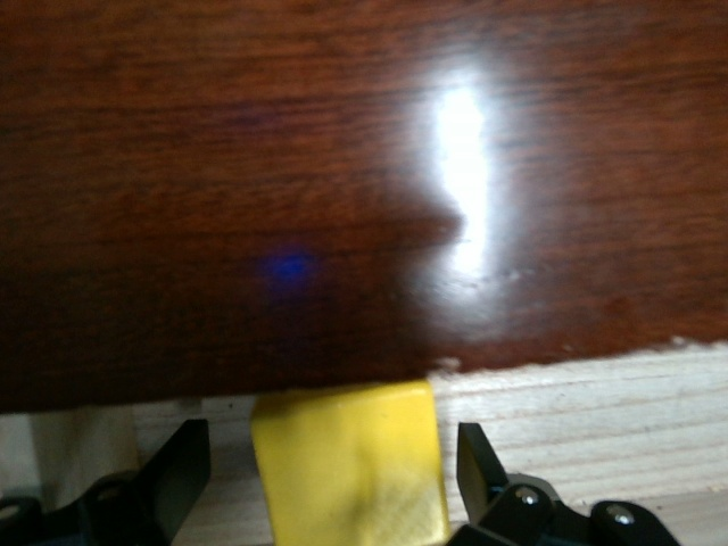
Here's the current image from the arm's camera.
(1) Looking at this photo, what's the depth of point (338,402)?
Solution: 11.8 centimetres
(2) Tell me which of point (633,149) and point (44,509) is more distant from the lens.
Solution: point (44,509)
(3) Depth estimate for point (484,100), please.
Solution: 7.2 centimetres
(4) Say which is nearer to the lens: point (513,270) or point (290,488).
Solution: point (513,270)
(5) camera to point (709,482) distance pls
Solution: 19.1 centimetres
(6) I'd like to know the distance between point (484,100) and point (290,488).
Solution: 10.6 centimetres
